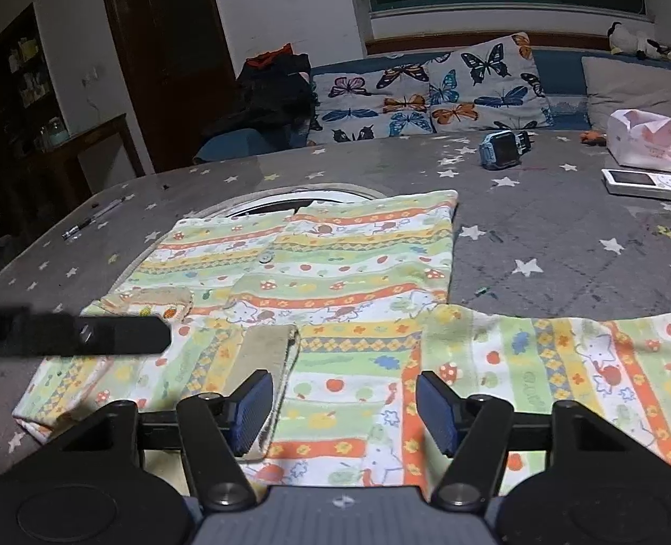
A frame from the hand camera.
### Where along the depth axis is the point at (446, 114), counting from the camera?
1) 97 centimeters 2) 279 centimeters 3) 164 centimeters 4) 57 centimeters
3

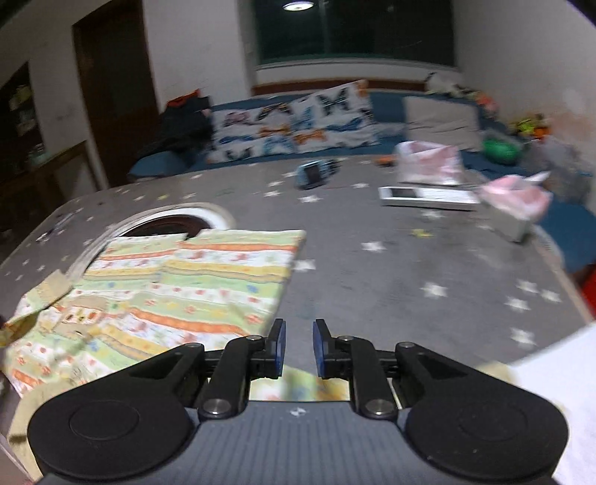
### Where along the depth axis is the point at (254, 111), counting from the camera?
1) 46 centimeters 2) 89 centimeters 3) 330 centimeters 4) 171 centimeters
4

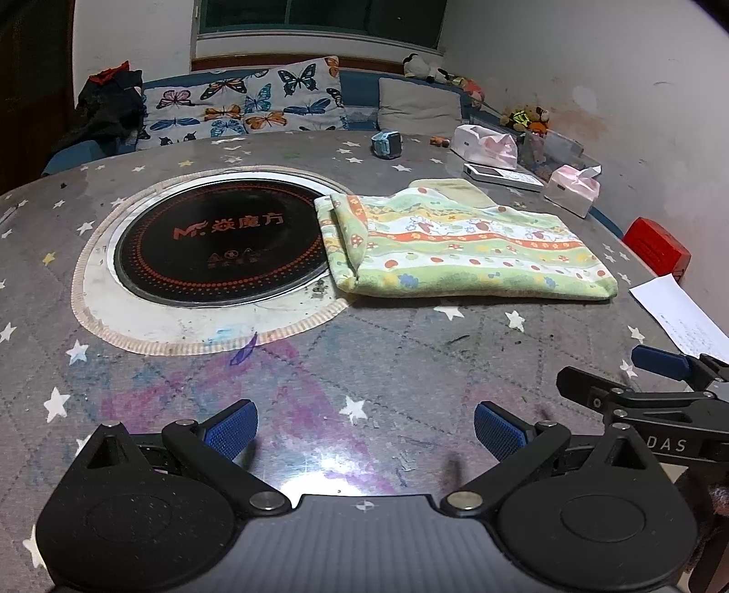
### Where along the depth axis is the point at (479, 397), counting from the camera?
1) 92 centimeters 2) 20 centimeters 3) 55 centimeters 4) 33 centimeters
2

